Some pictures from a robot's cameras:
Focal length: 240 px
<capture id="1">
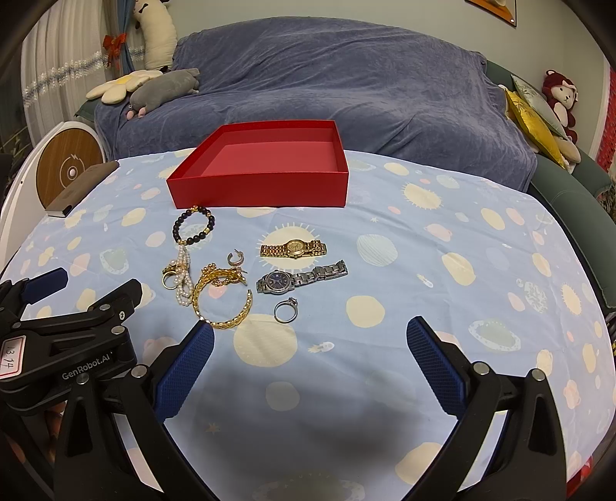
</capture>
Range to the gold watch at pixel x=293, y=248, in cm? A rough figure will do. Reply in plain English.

The depth is 25 centimetres.

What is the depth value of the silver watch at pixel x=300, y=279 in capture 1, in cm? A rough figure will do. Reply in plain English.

Maybe 22 centimetres.

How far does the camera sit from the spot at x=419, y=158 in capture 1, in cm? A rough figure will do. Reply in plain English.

I'd say 77 centimetres.

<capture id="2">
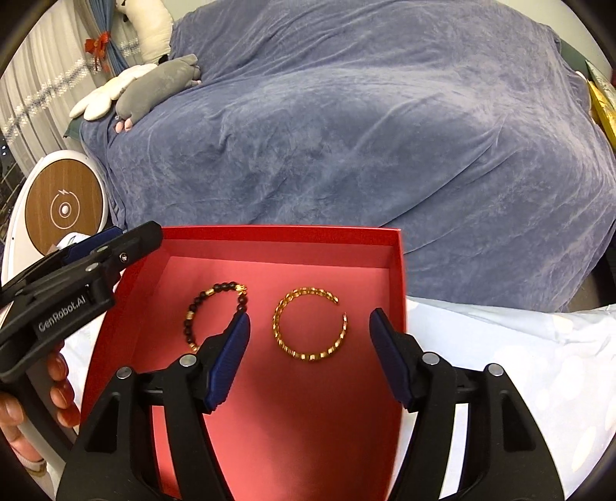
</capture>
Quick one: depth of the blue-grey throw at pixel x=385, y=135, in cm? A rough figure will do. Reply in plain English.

45 centimetres from the camera.

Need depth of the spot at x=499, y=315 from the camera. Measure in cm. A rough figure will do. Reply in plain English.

Close to 16 centimetres.

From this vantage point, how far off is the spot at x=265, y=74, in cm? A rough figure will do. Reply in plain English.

67 centimetres.

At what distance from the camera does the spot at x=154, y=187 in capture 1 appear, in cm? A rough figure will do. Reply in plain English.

I'd say 34 centimetres.

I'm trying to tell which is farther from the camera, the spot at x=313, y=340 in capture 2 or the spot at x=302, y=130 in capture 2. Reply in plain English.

That's the spot at x=302, y=130 in capture 2.

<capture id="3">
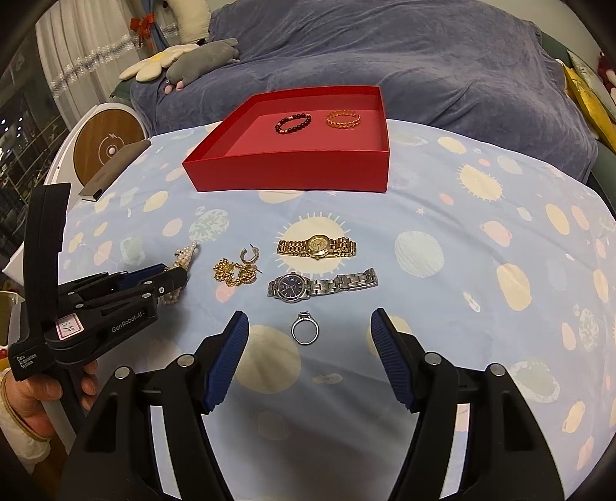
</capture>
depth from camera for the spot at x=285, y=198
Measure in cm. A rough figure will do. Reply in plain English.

25 centimetres, roughly.

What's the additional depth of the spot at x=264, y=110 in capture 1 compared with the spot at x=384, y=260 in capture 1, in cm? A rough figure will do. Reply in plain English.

Close to 53 centimetres.

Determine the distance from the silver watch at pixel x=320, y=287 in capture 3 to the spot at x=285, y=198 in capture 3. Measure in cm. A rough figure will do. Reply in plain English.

11 centimetres or so.

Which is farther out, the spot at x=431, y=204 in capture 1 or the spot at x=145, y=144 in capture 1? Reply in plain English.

It's the spot at x=145, y=144 in capture 1.

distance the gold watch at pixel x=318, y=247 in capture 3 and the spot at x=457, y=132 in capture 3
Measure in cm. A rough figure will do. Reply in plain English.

approx 73 centimetres

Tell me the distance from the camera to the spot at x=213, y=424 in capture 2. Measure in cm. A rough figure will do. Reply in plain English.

It's 14 centimetres away.

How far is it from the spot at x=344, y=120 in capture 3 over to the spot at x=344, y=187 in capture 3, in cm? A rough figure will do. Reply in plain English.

Estimated: 18 centimetres.

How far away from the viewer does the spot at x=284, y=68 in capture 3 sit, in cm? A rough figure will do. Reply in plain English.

71 centimetres.

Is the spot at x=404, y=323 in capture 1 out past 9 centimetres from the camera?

Yes.

